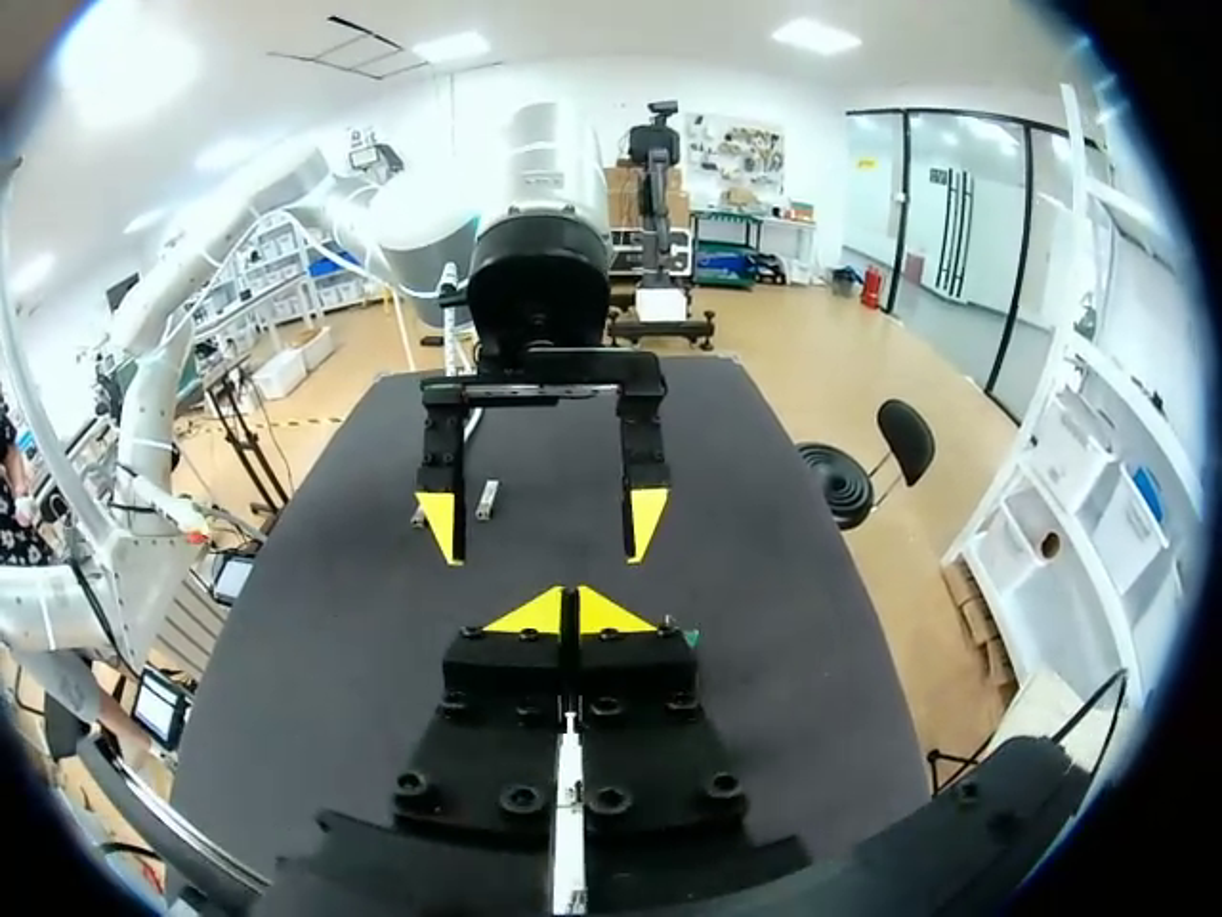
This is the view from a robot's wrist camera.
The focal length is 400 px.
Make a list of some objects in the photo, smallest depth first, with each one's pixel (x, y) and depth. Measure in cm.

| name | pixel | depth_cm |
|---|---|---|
| black swivel stool | [844, 484] | 94.8 |
| white storage bin | [287, 369] | 243.3 |
| white storage bin | [319, 344] | 277.9 |
| pegboard with tools | [724, 153] | 295.9 |
| red fire extinguisher | [873, 277] | 303.5 |
| white shelving rack | [275, 253] | 348.7 |

